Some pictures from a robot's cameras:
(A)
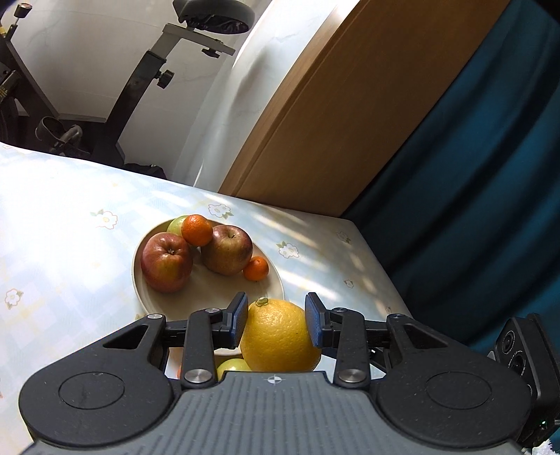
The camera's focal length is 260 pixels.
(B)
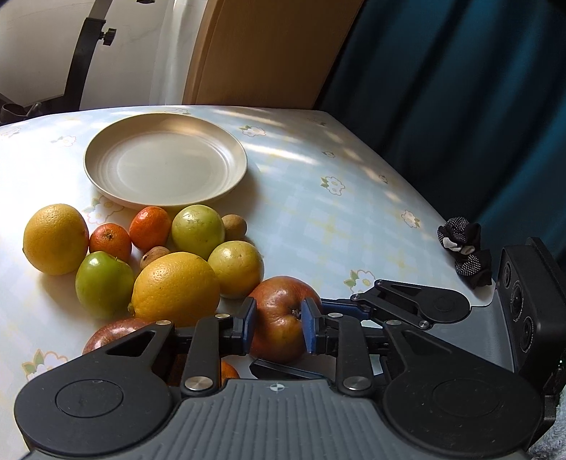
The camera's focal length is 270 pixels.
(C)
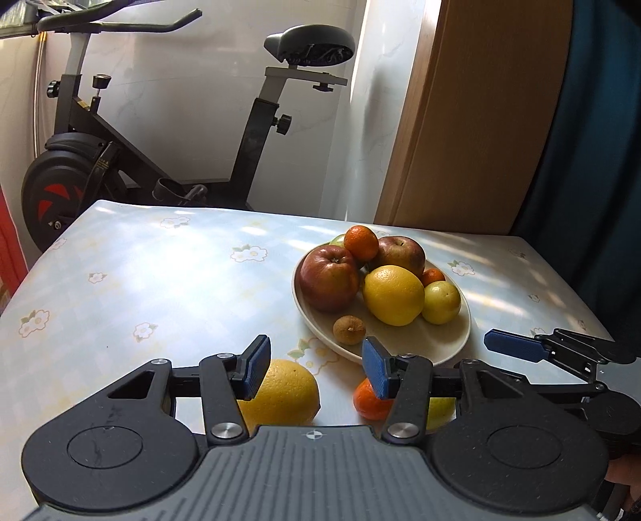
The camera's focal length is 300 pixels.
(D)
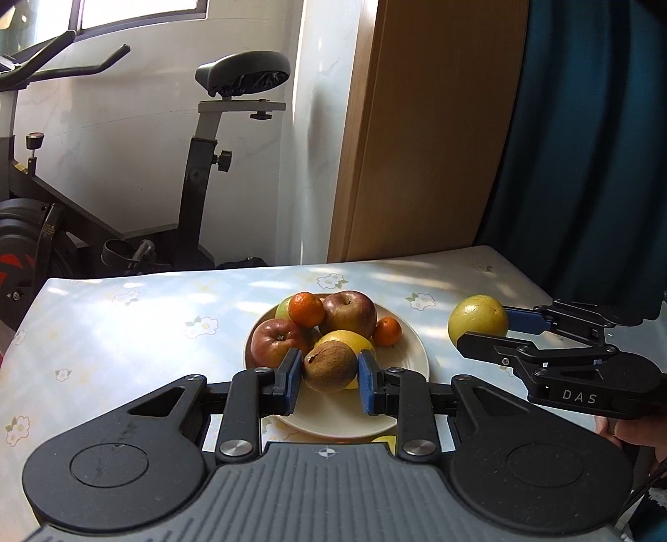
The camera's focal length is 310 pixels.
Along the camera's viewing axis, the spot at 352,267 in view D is 50.4 centimetres out.
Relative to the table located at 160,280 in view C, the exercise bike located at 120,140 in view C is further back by 32.0 centimetres.
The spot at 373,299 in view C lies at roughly 27.5 centimetres from the camera.
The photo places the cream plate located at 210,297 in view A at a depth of 30.6 centimetres.
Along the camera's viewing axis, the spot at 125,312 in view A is 23.7 centimetres out.
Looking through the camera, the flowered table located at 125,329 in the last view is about 33.4 centimetres away.
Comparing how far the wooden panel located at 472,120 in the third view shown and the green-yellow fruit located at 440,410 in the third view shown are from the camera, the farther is the wooden panel.
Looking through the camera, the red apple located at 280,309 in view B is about 14.9 centimetres away.
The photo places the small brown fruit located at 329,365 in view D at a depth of 14.0 centimetres.
